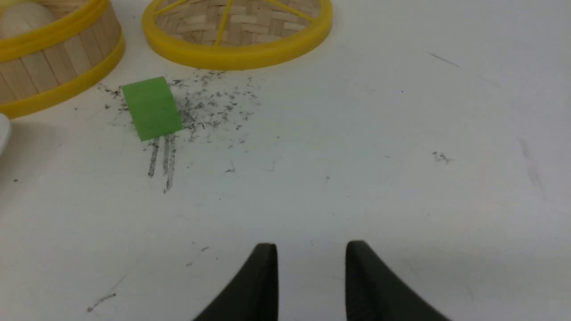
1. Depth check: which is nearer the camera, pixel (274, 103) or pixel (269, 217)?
Pixel (269, 217).
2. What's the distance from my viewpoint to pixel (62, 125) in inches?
12 inches.
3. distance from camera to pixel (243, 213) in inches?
10 inches.
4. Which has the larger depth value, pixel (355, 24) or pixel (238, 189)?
Pixel (355, 24).
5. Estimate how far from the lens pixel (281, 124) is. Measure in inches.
12 inches.
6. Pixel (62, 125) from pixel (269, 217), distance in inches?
7 inches.
